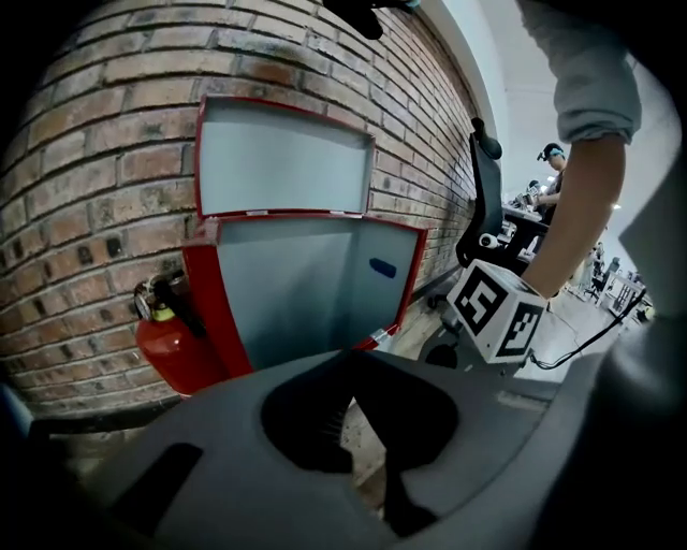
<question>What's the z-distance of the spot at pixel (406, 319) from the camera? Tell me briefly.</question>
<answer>855 millimetres or so.</answer>
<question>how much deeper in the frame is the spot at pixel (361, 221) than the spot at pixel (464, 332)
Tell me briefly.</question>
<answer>Roughly 238 millimetres farther from the camera.</answer>
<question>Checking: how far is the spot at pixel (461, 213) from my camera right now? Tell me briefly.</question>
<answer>I'd say 1059 millimetres.</answer>
